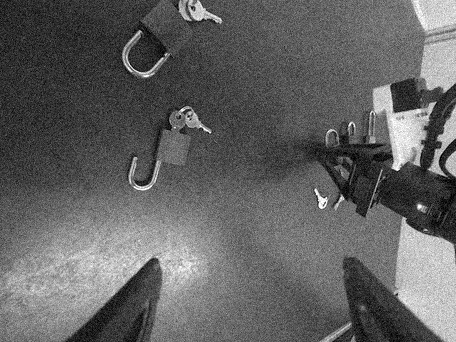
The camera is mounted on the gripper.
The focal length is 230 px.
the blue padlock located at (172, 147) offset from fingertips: Left: 6 centimeters, up: 0 centimeters, forward: 10 centimeters.
